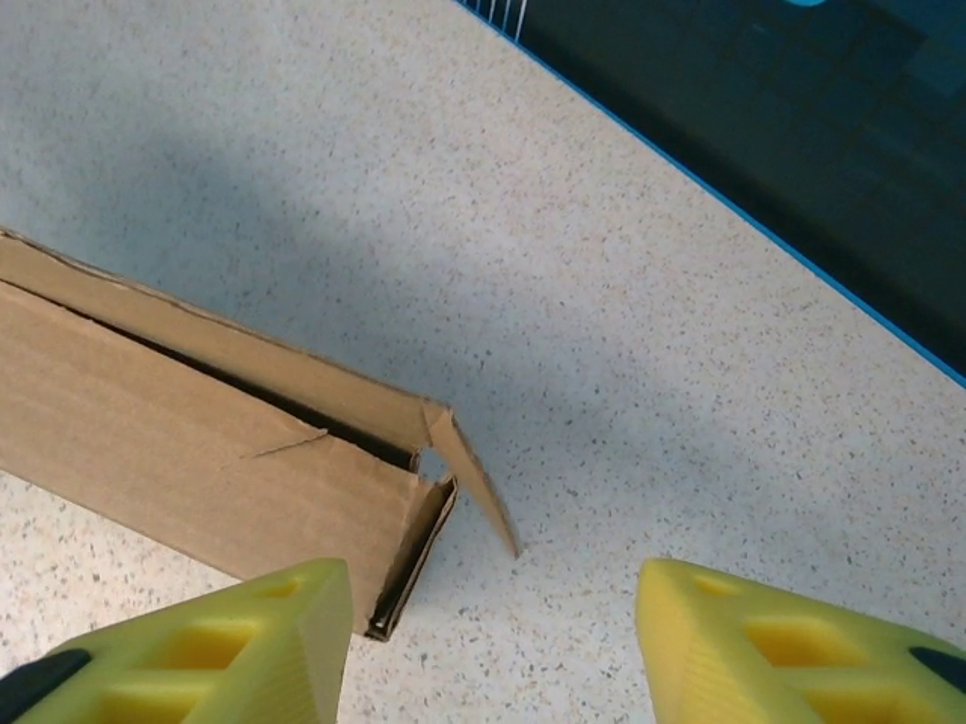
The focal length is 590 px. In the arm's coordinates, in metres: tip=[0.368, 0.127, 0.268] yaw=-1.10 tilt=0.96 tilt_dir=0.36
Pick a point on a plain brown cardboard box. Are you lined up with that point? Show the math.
Plain brown cardboard box: pixel (216, 438)
Where the gripper would land if lowered vertically: (423, 655)
Gap right in the picture ≈ -0.070 m
Gap up in the picture ≈ 0.050 m
Picture right, in the arm's axes = (cos(yaw), sin(yaw)) = (cos(-1.10), sin(-1.10)) = (0.454, -0.891)
Picture up, in the arm's axes = (-sin(yaw), cos(yaw)) = (0.891, 0.454)
Move = gap right × picture right + gap up × picture up = -0.070 × (0.454, -0.891) + 0.050 × (0.891, 0.454) = (0.013, 0.085) m
Target = tip + move = (0.368, 0.127) + (0.013, 0.085) = (0.381, 0.212) m
Distance to move = √(0.013² + 0.085²) = 0.086 m
Lined up (within 0.02 m)? 0.086 ≥ 0.02, so no
